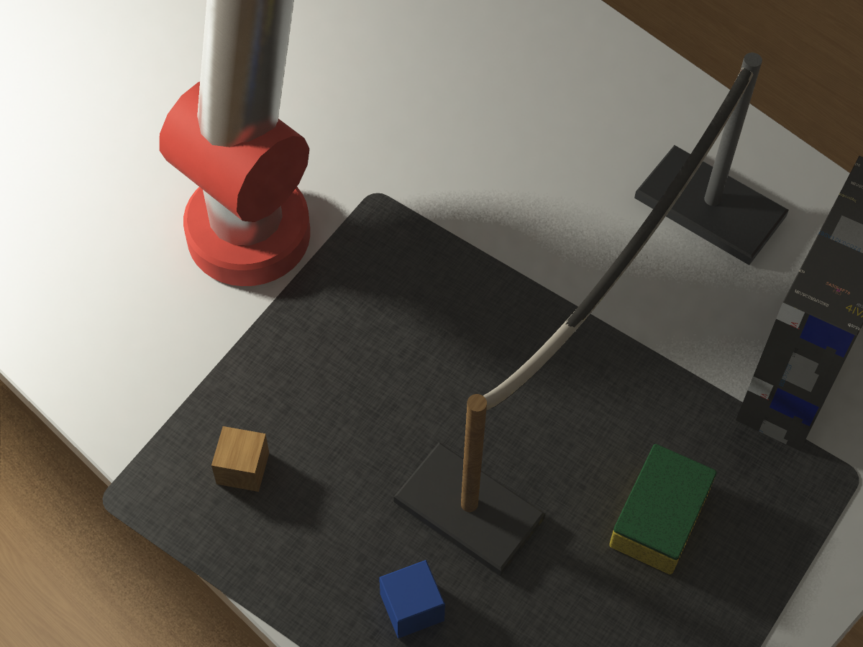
**how far away is the block at (x=240, y=459) from the sponge at (x=662, y=509)
(Unit: meters) Reply in plain English.**
roughly 0.35 m

**distance from camera to the cube at (x=412, y=599)? (Unit: meters) Reply in plain English.**
It's 1.20 m away.

**Check whether point (x=776, y=111) lies at a greater depth than the sponge at (x=662, y=509). True or false?**
true

**How far is point (x=488, y=403) from me, looking through this camera? (Unit: meters) Reply in plain English.**
It's 1.12 m away.

